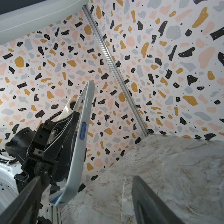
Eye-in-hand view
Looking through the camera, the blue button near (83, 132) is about 12.2cm away.
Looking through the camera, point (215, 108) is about 60.6cm away.
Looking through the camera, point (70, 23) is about 81.3cm away.
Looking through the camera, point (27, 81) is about 67.8cm away.
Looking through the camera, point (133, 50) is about 75.7cm away.
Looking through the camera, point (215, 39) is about 50.2cm away.
